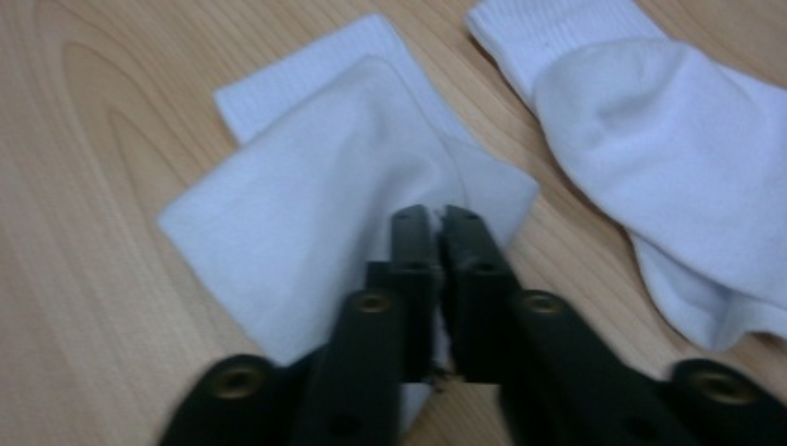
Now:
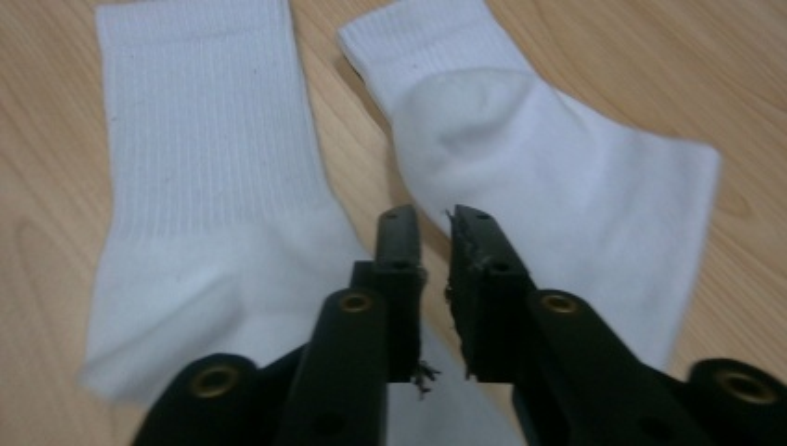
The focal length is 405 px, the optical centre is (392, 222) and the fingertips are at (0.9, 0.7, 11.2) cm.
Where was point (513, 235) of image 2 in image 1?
[679, 213]
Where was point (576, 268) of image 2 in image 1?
[757, 248]
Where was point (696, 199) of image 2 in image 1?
out of view
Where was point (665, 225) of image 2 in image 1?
out of view
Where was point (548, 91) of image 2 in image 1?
[704, 60]
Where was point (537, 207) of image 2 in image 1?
[704, 182]
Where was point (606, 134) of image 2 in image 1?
[773, 103]
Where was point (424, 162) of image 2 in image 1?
[581, 137]
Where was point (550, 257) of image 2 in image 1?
[727, 236]
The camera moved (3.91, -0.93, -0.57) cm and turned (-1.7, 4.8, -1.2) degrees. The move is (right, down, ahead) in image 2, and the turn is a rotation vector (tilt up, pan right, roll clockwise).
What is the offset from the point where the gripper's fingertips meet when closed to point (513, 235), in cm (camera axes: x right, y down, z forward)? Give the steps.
Match in image 1: (679, 213)
Lens distortion: small
Without the rotation = (679, 213) rotated by (1.7, -4.8, 1.2) degrees = (631, 207)
Shift in x = 631 − 513 = 118 px
Pixels from centre = 631 − 392 = 239 px
Depth = (focal length × move right − pixels from centre × move ahead) / shift = (405 × 3.91 − 239 × (-0.57)) / 118 = (1583.55 − (-136.23)) / 118 = 1719.78 / 118 = 14.6 cm
Right of the camera = (x − centre x) × depth / focal length = (513 − 392) × 14.6 / 405 = 4.4 cm
Down from the camera = (y − centre y) × depth / focal length = (235 − 222) × 14.6 / 405 = 0.5 cm
Offset = (right, down, depth) − fingertips = (4.4, 0.5, 14.6) − (0.9, 0.7, 11.2) = (3.5, -0.2, 3.4) cm
Would the fingertips close on that exact spot? no
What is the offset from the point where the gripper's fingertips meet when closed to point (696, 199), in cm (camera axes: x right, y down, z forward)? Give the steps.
Match in image 1: out of view, so can't triangulate
Estimated depth ≈ 14.4 cm
Right of the camera = (x − centre x) × depth / focal length = (696 − 392) × 14.4 / 405 = 10.8 cm
Down from the camera = (y − centre y) × depth / focal length = (199 − 222) × 14.4 / 405 = -0.8 cm
Offset = (right, down, depth) − fingertips = (10.8, -0.8, 14.4) − (0.9, 0.7, 11.2) = (9.9, -1.5, 3.2) cm
Would the fingertips close on that exact spot? no
